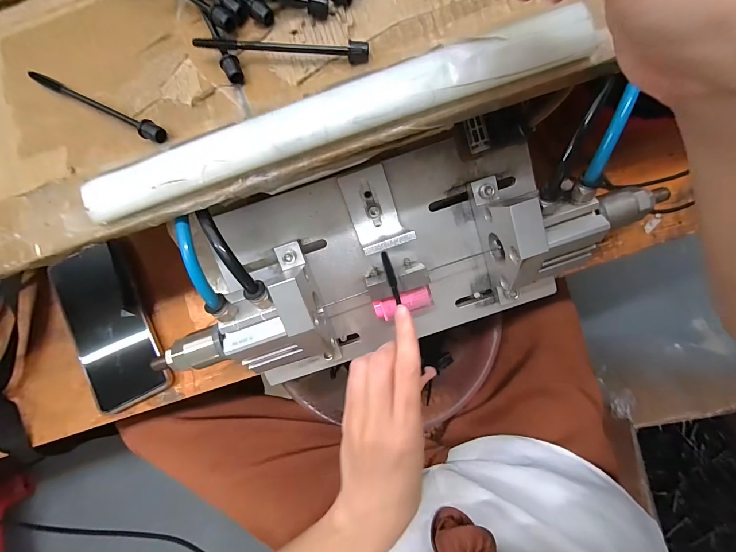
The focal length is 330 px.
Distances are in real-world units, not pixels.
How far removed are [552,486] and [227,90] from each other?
0.458 m

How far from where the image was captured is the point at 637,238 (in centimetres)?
30.7

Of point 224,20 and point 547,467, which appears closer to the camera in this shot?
point 224,20

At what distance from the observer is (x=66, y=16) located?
20.7 centimetres

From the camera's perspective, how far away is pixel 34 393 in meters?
0.336

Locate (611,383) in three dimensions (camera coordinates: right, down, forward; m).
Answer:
(0.480, 0.213, 0.643)

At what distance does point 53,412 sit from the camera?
33.2 centimetres

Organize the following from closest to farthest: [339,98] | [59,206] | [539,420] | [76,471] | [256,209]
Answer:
1. [339,98]
2. [59,206]
3. [256,209]
4. [539,420]
5. [76,471]

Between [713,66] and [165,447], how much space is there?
527 millimetres

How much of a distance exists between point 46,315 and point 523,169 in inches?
19.41

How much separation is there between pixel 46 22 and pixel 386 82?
0.225 metres

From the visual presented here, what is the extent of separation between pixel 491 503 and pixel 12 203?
1.480ft

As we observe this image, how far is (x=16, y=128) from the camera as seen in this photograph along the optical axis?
207mm

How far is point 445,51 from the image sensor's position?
173 mm

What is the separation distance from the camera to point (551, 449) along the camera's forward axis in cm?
37.9

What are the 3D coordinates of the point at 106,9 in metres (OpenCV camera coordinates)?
(-0.164, -0.167, 0.204)

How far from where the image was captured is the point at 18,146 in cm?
20.6

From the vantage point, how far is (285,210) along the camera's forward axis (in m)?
0.271

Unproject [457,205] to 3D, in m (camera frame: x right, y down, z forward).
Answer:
(0.076, -0.060, 0.276)

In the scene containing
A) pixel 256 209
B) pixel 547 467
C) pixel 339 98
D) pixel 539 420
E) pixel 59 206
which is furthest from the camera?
pixel 539 420

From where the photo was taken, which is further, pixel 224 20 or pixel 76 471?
pixel 76 471

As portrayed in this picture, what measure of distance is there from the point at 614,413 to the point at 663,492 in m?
0.230

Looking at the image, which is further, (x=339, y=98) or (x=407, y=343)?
(x=407, y=343)
